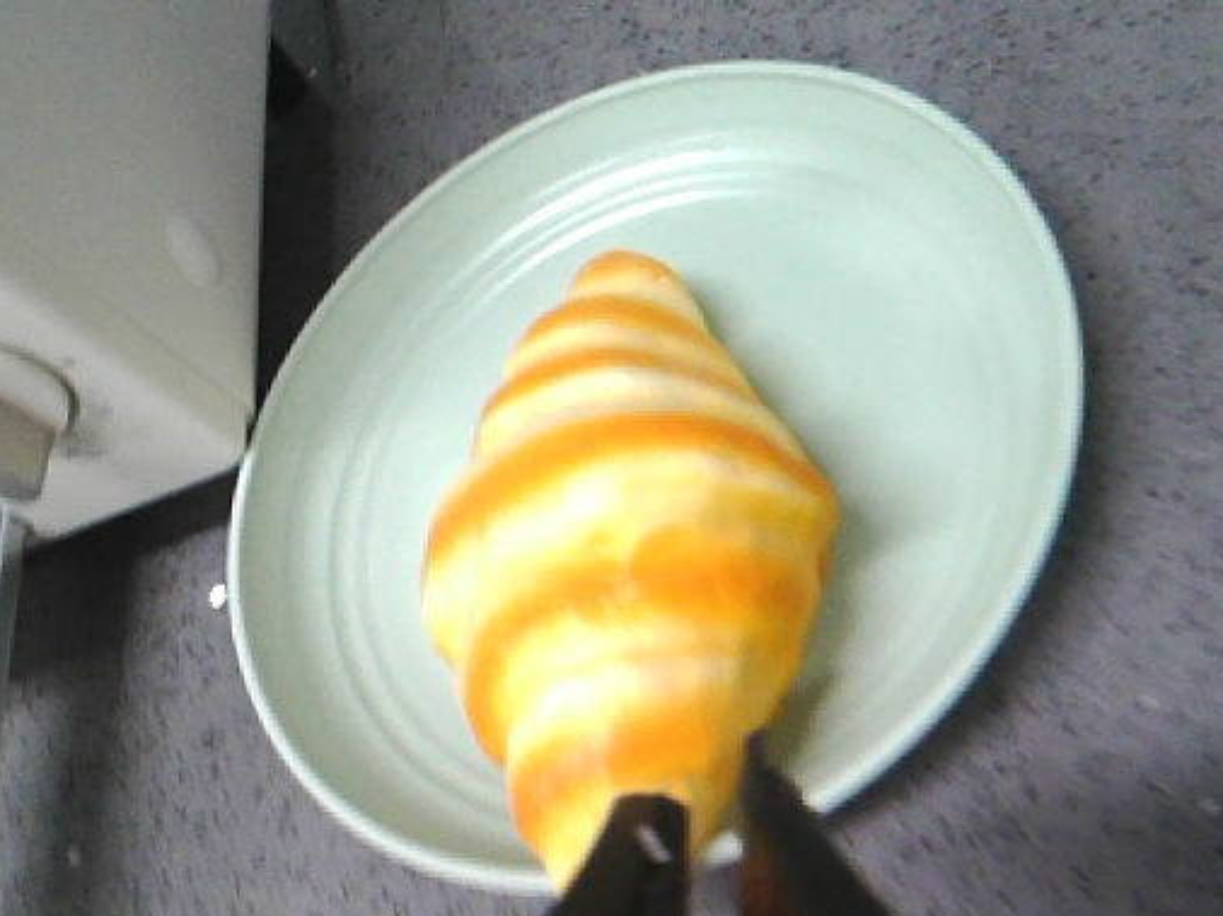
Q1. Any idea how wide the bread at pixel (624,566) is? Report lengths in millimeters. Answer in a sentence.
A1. The bread at pixel (624,566) measures 72 mm across.

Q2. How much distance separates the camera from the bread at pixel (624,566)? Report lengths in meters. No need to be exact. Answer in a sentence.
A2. The bread at pixel (624,566) lies at roughly 0.20 m from the camera.

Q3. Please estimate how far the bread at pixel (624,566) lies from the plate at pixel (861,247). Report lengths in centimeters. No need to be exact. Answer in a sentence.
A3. The actual distance between the bread at pixel (624,566) and the plate at pixel (861,247) is close to 12 cm.

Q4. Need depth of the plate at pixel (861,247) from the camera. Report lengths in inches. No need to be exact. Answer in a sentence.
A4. The plate at pixel (861,247) is at a depth of 11 in.

